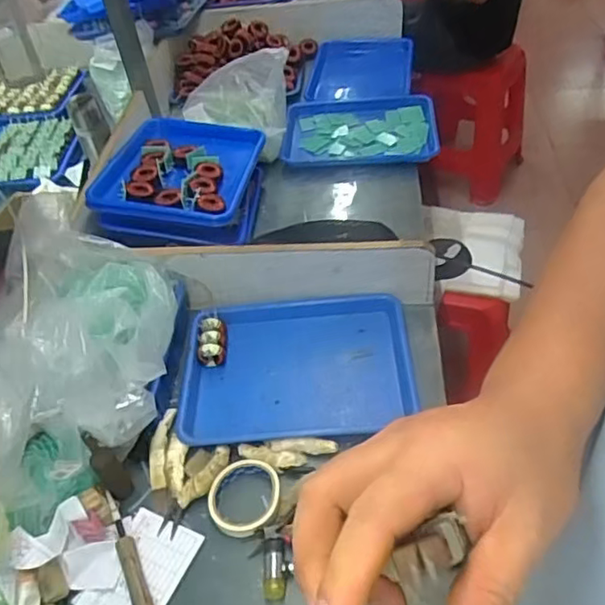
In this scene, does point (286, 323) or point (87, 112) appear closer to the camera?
point (286, 323)

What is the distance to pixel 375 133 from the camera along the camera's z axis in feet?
4.426

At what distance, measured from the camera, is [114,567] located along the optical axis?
0.710 meters

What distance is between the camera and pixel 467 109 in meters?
2.420

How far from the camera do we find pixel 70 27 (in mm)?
1558

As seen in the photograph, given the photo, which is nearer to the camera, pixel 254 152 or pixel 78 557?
pixel 78 557

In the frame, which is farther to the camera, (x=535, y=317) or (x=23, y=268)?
(x=23, y=268)

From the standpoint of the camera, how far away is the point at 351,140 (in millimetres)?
1324

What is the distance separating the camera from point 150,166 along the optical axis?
107.2cm

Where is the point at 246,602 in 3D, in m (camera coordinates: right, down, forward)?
(-0.064, 0.345, 0.684)

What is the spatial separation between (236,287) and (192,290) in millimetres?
74

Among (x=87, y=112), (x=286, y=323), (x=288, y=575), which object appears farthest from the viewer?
(x=87, y=112)

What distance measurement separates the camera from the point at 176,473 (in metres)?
0.778

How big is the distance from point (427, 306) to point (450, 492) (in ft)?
2.402

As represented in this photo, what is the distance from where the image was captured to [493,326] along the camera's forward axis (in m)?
1.330

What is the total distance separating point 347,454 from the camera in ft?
0.860

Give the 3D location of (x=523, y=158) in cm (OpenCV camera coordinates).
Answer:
(93.1, -60.5, 250.6)

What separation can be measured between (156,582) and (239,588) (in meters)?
0.098

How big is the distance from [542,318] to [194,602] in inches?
21.58

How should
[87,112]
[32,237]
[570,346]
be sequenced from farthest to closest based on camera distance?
[87,112]
[32,237]
[570,346]

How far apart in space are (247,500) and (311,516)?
1.814 ft

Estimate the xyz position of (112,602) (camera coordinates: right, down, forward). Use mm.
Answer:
(-221, 348, 689)

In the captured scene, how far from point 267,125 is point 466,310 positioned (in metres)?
0.587
